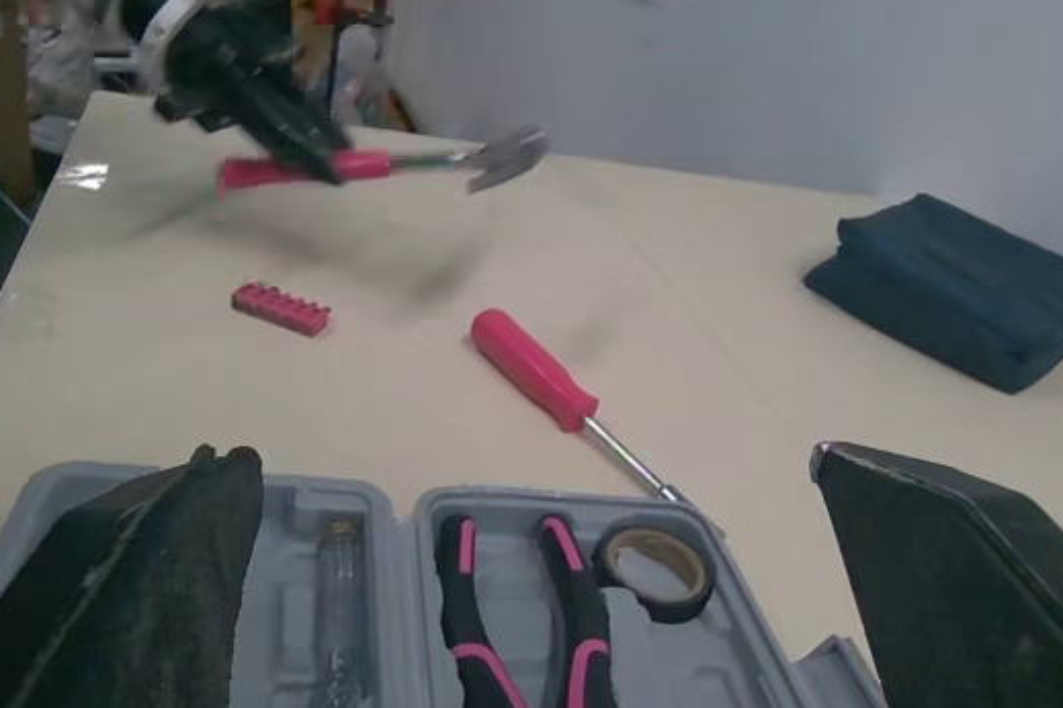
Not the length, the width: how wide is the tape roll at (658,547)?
Approximately 1.7 in.

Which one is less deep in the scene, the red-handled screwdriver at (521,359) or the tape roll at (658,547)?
The tape roll.

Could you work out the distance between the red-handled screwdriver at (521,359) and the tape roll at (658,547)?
Approximately 5.1 in.

